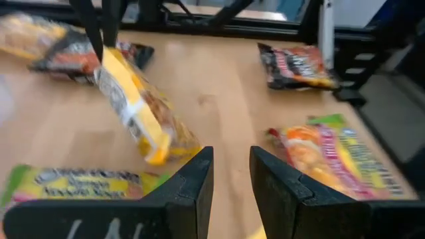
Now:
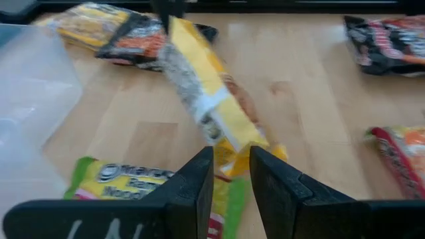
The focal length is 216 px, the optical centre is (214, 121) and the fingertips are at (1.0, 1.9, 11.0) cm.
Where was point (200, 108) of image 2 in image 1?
[126, 115]
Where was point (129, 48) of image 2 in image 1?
[67, 64]
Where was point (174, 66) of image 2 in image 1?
[106, 84]
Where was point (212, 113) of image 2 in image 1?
[134, 118]
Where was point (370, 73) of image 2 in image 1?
[272, 88]
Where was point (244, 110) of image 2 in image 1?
[155, 114]
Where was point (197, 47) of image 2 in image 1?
[124, 70]
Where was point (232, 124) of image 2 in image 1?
[147, 125]
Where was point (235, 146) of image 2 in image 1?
[151, 143]
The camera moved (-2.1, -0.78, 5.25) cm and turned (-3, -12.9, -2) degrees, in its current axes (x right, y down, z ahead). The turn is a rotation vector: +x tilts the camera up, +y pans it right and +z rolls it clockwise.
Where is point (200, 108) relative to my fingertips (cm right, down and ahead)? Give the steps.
In image 1: (126, 115)
Lens distortion: small
With the camera's turn undone = (126, 115) rotated by (3, 12.9, 2) degrees = (179, 102)
Parallax in x = 179 − 200 = -21 px
Pixels from centre = 179 − 214 = -35 px
Depth = (focal length × move right − pixels from centre × move ahead) / parallax = (216 × (-2.1) − (-35) × 5.25) / (-21) = (-453.6 − (-183.75)) / (-21) = -269.85 / (-21) = 12.9 cm
Right of the camera = (x − centre x) × depth / focal length = (200 − 214) × 12.9 / 216 = -0.8 cm
Down from the camera = (y − centre y) × depth / focal length = (108 − 121) × 12.9 / 216 = -0.8 cm
Offset = (right, down, depth) − fingertips = (-0.8, -0.8, 12.9) − (1.0, 1.9, 11.0) = (-1.8, -2.7, 1.9) cm
Between the fingers? no
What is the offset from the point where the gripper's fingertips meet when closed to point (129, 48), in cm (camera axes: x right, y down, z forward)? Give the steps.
In image 1: (67, 64)
Lens distortion: small
With the camera's turn undone = (67, 64) rotated by (3, 12.9, 2) degrees = (130, 55)
Parallax in y = 55 − 48 = 7 px, too small to triangulate
Depth by eye ≈ 30.6 cm
Right of the camera = (x − centre x) × depth / focal length = (129 − 214) × 30.6 / 216 = -12.0 cm
Down from the camera = (y − centre y) × depth / focal length = (48 − 121) × 30.6 / 216 = -10.3 cm
Offset = (right, down, depth) − fingertips = (-12.0, -10.3, 30.6) − (1.0, 1.9, 11.0) = (-13.0, -12.2, 19.6) cm
Between the fingers? no
